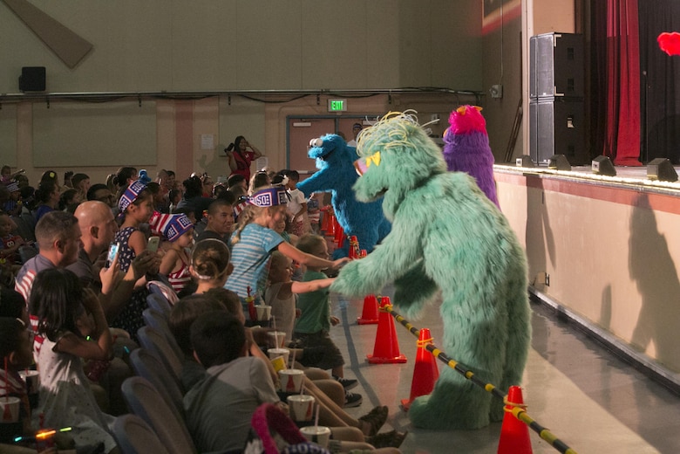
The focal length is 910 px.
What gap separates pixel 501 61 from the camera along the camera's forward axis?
52.7ft

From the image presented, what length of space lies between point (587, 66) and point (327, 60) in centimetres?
678

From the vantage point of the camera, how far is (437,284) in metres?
5.05

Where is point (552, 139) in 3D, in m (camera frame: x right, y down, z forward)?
(2.52, -1.04, 10.80)

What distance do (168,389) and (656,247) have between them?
3798mm

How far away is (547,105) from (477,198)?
21.0 feet

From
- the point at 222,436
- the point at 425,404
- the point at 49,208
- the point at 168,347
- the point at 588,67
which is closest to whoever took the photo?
the point at 222,436

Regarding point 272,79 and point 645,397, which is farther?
point 272,79

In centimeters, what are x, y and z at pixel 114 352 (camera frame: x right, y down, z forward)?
(-110, 61, 443)

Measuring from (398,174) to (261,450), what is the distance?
9.27 ft

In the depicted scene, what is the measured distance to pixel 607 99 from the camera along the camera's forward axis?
482 inches

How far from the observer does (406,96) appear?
59.5ft

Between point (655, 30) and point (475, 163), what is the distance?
5.69 metres

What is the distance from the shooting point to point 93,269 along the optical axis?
5.00 m

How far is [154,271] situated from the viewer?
4.79 m

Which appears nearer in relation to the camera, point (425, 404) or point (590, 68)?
point (425, 404)

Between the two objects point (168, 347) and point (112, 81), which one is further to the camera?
point (112, 81)

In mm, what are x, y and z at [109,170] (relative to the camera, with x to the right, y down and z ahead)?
(-4567, -1114, 18000)

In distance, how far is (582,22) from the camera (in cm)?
1210

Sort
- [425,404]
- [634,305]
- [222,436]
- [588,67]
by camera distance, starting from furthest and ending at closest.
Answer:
[588,67], [634,305], [425,404], [222,436]

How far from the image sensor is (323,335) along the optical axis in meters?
5.84

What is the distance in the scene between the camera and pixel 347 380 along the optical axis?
5805 mm

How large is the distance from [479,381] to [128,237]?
2.23 m
